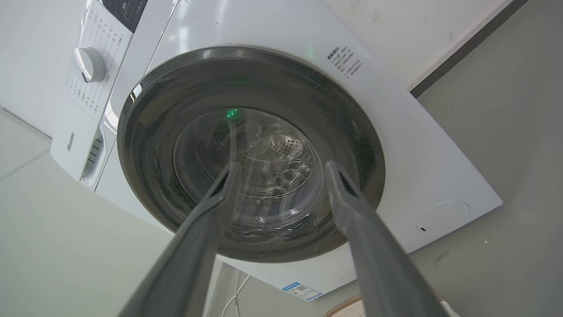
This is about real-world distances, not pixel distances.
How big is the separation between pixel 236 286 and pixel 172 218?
40.12 inches

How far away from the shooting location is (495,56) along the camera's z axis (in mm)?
711

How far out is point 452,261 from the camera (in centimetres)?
49.2

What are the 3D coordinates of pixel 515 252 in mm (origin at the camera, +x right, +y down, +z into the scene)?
(471, 195, 406)

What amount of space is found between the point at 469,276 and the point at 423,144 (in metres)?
0.33

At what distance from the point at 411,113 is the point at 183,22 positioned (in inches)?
14.88

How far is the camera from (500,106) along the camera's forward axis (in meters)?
0.61

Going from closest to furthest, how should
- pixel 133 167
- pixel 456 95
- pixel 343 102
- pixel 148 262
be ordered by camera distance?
pixel 343 102 < pixel 133 167 < pixel 456 95 < pixel 148 262

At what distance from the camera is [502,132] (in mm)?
562

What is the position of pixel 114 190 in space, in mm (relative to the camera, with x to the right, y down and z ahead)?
(-389, 84, 504)

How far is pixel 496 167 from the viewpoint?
52.8cm

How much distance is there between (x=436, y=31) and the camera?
80.2 cm

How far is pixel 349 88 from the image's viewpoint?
0.34 metres

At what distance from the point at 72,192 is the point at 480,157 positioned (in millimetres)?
1647

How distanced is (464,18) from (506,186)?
65.7cm

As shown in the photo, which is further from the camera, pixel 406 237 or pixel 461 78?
pixel 461 78

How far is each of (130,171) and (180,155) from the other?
100mm

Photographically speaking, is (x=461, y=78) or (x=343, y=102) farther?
(x=461, y=78)

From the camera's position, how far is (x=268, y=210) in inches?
21.16

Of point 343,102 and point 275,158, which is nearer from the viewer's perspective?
point 343,102

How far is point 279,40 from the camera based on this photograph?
0.31 meters

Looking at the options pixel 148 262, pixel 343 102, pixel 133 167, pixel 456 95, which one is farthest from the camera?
pixel 148 262

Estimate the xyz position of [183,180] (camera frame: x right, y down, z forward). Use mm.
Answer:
(-211, 55, 475)
